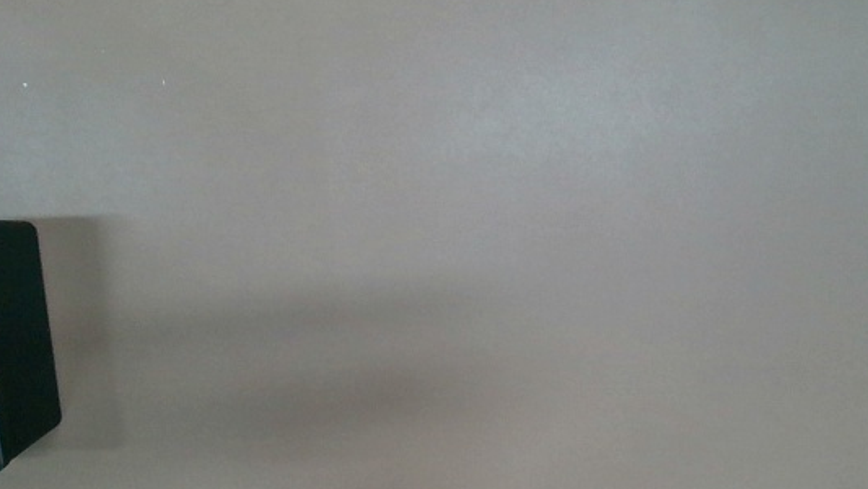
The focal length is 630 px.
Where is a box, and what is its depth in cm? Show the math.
Pixel: (17, 341)
Opposite edges: (5, 222), (5, 465)
Apparent span = 465 - 222 = 243 px
Real span ~ 22.7 cm
Distance from the camera = focal length * real span / apparent span = 630 * 22.7 / 243 = 58.9 cm
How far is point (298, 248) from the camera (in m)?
0.649
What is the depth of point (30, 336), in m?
0.617
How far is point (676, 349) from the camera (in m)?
0.667
